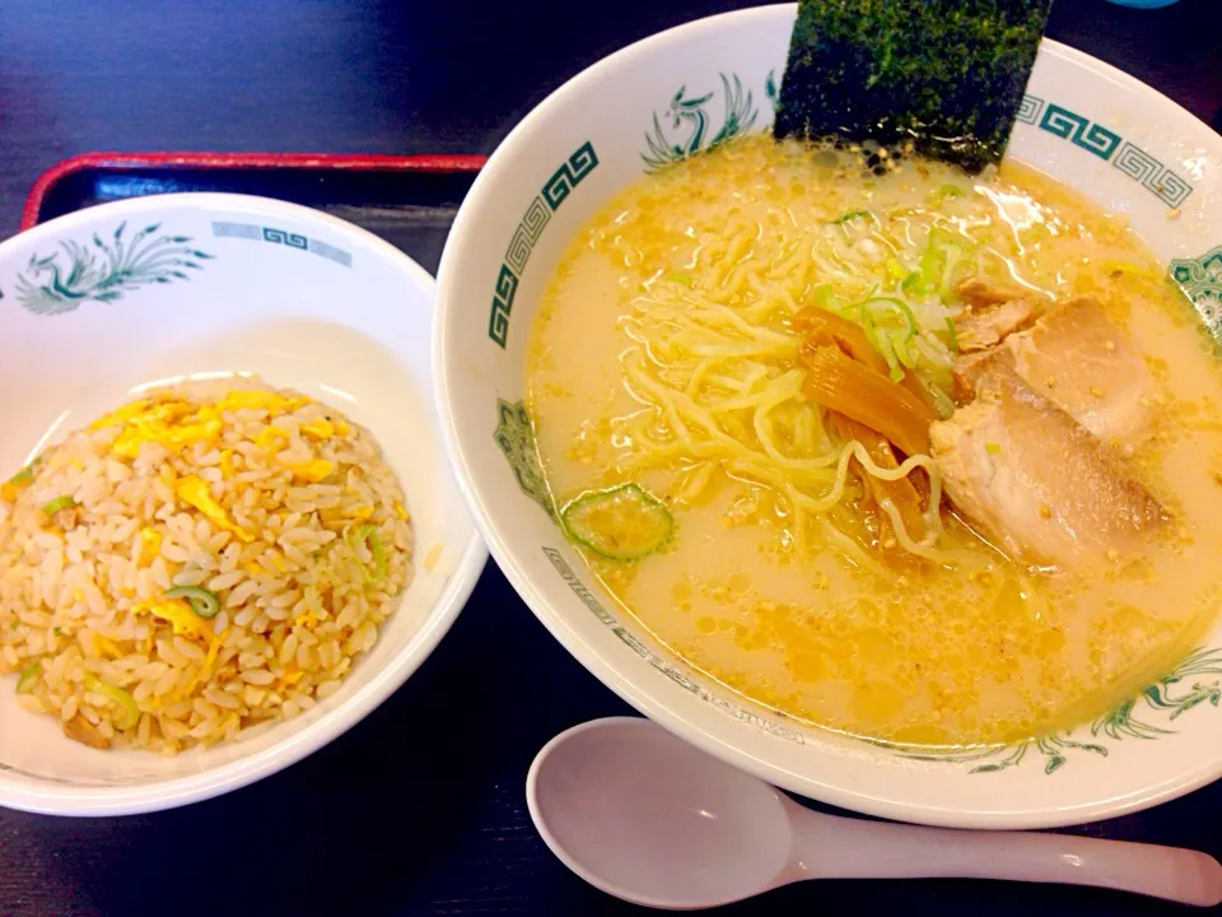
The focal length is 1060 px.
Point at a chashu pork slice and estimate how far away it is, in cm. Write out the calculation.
Position in the image: (1039, 478)
Edges: (952, 414), (1138, 549)
Span in pixels = sqrt((1138 - 952)**2 + (549 - 414)**2) = 230 px
Actual span ~ 5.8 cm
Depth = focal length * actual span / span in pixels = 1060 * 5.8 / 230 = 26.7 cm
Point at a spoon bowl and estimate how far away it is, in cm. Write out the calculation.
Position in the image: (657, 817)
Edges: (530, 773), (787, 862)
Span in pixels = sqrt((787 - 530)**2 + (862 - 773)**2) = 272 px
Actual span ~ 6.9 cm
Depth = focal length * actual span / span in pixels = 1060 * 6.9 / 272 = 26.9 cm
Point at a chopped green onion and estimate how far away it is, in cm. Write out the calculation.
Position in the image: (619, 522)
Edges: (560, 517), (674, 526)
Span in pixels = sqrt((674 - 560)**2 + (526 - 517)**2) = 114 px
Actual span ~ 2.9 cm
Depth = focal length * actual span / span in pixels = 1060 * 2.9 / 114 = 27.0 cm
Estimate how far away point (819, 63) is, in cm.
31.2
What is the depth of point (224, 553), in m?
0.29
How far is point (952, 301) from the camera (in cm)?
30.2
